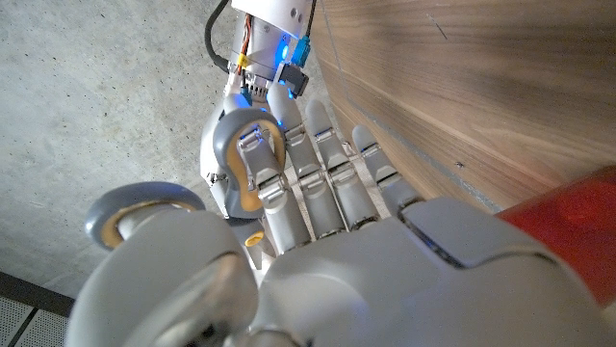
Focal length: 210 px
By how much does the camera's distance to the spot at pixel (459, 181) exceed its distance to the spot at pixel (460, 92)? A rough figure will do.
=> approximately 8 centimeters
By how much does the camera's distance to the spot at pixel (84, 271) exceed its distance to the spot at pixel (194, 140)? A rough figure will do.
=> approximately 20 centimeters
By how much does the camera's distance to the spot at pixel (82, 196) exceed its distance to the spot at pixel (500, 191)? A rough figure will do.
=> approximately 58 centimeters
What's the z-distance of the spot at pixel (167, 89) from the camera? A rough figure will do.
=> approximately 72 centimeters
